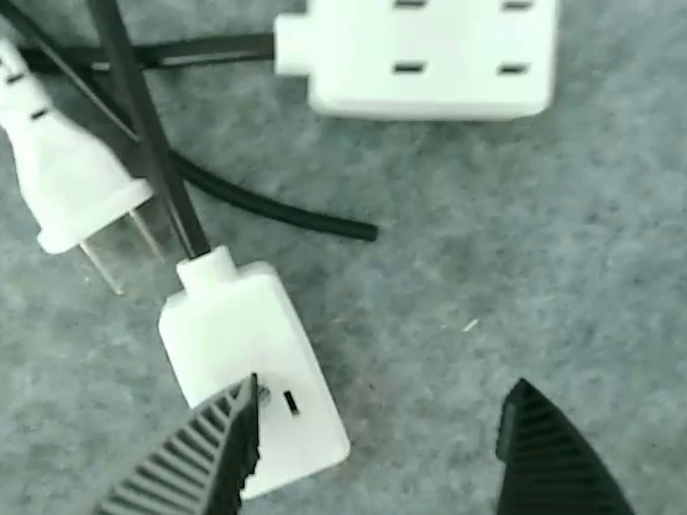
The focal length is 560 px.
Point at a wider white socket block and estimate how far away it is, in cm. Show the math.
Position in the image: (417, 51)
Edges: (274, 60), (556, 60)
Apparent size = 556 - 274 = 282 px
Actual size ≈ 5.9 cm
Depth = focal length · actual size / apparent size = 560 · 5.9 / 282 = 11.7 cm
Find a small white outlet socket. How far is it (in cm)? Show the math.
Position in the image: (246, 352)
Edges: (200, 257), (294, 481)
Apparent size = √((294 - 200)² + (481 - 257)²) = 243 px
Actual size ≈ 5.7 cm
Depth = focal length · actual size / apparent size = 560 · 5.7 / 243 = 13.1 cm
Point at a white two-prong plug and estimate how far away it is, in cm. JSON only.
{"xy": [62, 173], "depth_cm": 11.2}
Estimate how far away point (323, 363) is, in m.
0.144
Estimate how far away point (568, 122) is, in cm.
14.0
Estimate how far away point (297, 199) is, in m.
0.134
